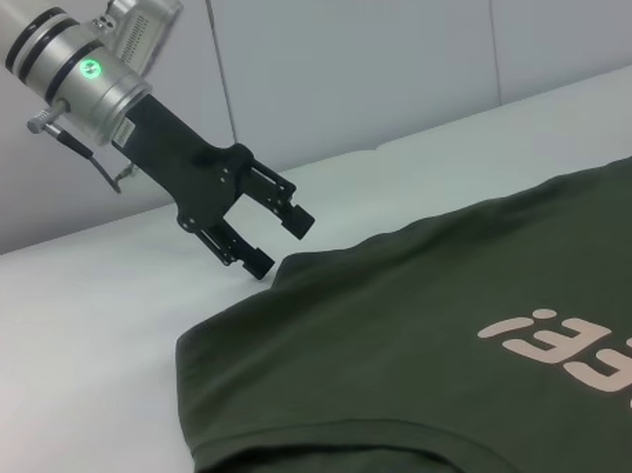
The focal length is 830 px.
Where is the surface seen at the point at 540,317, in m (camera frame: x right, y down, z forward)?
(0.130, 0.047, 0.487)

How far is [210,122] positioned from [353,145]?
190 mm

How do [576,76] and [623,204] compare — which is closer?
[623,204]

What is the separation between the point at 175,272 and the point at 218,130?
11.68 inches

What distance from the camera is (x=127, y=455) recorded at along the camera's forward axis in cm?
43.1

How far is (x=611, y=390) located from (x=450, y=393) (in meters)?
0.076

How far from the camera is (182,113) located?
3.022ft

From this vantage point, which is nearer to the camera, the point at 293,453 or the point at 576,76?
the point at 293,453

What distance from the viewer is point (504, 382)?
1.391 ft

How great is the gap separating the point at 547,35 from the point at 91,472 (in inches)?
36.06

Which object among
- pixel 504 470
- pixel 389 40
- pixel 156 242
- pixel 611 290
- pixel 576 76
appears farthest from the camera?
pixel 576 76

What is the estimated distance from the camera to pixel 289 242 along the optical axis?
2.335 feet

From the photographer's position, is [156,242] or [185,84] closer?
[156,242]

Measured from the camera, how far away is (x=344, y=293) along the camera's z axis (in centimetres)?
56.4

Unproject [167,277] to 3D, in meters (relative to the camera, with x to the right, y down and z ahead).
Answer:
(-0.120, 0.033, 0.681)

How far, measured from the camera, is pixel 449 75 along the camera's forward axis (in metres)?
1.074

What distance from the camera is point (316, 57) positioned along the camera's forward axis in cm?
98.1

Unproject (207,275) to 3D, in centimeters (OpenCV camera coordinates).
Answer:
(-8.6, 3.1, 66.8)

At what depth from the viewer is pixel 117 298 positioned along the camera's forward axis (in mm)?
654

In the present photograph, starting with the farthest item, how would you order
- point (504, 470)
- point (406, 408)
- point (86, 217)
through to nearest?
point (86, 217)
point (406, 408)
point (504, 470)

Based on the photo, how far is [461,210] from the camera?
2.169 ft

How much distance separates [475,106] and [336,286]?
604mm

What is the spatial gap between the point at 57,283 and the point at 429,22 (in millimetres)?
579
